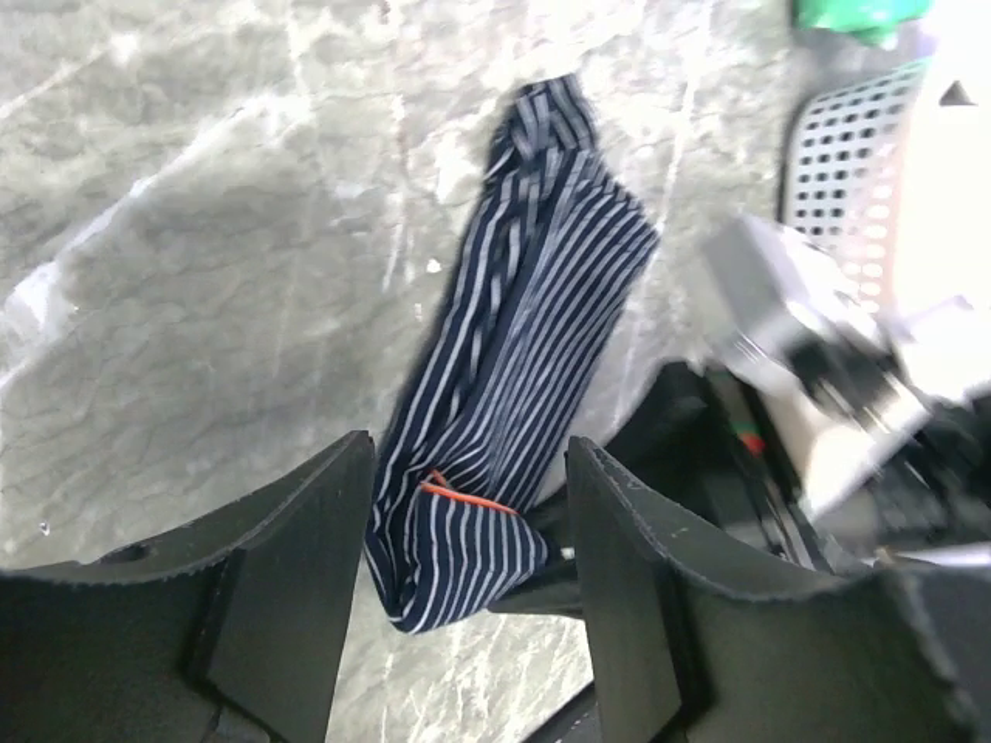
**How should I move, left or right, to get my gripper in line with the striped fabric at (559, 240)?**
Right.

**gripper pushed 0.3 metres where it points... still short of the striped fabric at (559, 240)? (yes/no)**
No.

